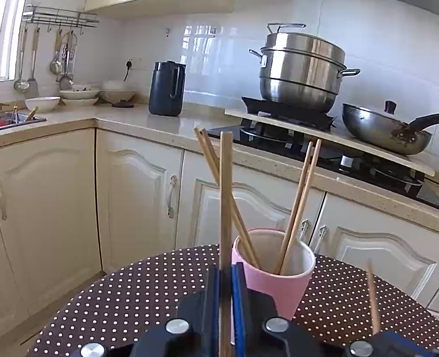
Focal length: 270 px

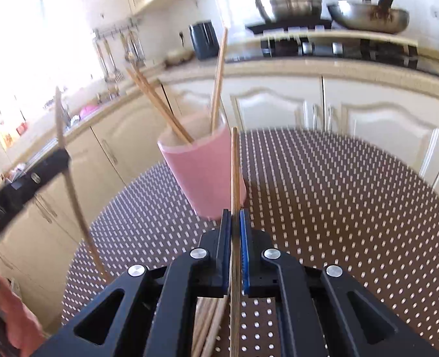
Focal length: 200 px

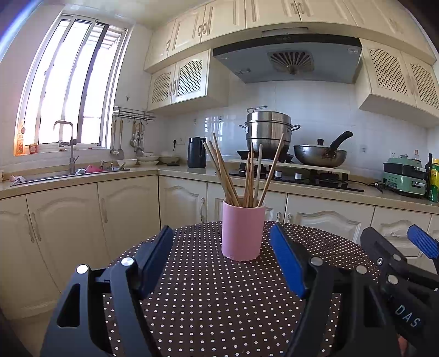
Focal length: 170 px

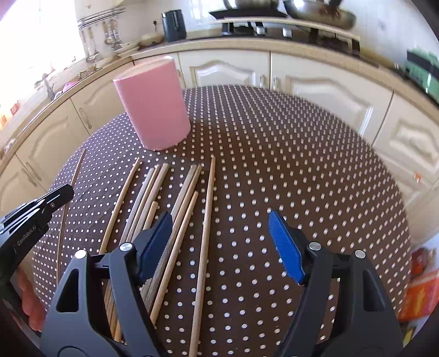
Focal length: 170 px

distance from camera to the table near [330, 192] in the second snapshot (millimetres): 228
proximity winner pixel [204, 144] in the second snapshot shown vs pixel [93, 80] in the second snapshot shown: pixel [204, 144] in the second snapshot shown
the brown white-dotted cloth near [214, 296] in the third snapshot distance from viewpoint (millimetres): 205
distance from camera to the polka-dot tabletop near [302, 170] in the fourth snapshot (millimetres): 174
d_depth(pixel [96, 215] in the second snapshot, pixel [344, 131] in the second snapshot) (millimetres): 400
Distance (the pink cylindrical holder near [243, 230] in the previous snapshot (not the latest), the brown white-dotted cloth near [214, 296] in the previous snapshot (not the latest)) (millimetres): 125
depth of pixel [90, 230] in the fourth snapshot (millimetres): 146
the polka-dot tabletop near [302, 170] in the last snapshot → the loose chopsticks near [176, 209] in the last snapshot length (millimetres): 140
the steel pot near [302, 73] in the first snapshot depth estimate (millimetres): 758
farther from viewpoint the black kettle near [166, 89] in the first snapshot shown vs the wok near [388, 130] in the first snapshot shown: black kettle
